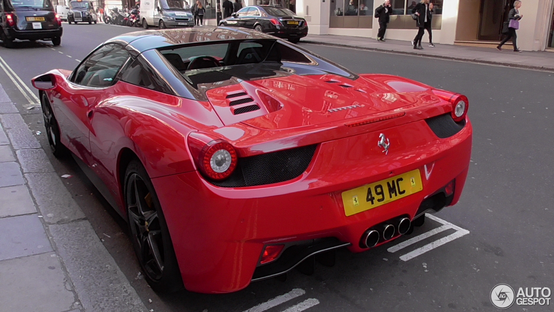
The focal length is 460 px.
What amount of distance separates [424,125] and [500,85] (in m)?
7.54

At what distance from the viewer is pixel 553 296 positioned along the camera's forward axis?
2537 millimetres

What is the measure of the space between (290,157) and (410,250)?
4.32ft

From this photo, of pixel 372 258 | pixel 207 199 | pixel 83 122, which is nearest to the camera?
pixel 207 199

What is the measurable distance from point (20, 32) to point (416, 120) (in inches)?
701

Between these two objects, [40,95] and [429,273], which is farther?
[40,95]

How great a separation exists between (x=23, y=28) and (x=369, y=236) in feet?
58.9

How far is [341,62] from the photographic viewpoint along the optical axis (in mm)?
13180

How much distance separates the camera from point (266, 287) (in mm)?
2686

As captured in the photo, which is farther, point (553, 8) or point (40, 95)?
point (553, 8)

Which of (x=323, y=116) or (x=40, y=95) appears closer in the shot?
(x=323, y=116)

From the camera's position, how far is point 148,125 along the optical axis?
246 cm

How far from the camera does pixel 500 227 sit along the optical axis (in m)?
3.33

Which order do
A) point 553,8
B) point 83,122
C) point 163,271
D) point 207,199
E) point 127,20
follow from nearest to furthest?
point 207,199 → point 163,271 → point 83,122 → point 553,8 → point 127,20

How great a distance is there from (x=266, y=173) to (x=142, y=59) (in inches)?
57.8

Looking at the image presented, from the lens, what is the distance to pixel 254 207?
81.5 inches

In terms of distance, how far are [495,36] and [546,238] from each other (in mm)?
18134

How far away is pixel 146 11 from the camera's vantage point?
28.5 metres

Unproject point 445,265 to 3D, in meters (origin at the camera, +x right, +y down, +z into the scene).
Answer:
(1.03, 0.67, 2.85)

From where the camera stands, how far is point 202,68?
3.41 m

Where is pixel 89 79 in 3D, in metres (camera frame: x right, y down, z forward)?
(-1.57, -0.63, 3.87)

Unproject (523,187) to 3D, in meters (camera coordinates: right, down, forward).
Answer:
(2.16, 0.27, 4.05)

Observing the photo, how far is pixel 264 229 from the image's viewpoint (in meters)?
2.12
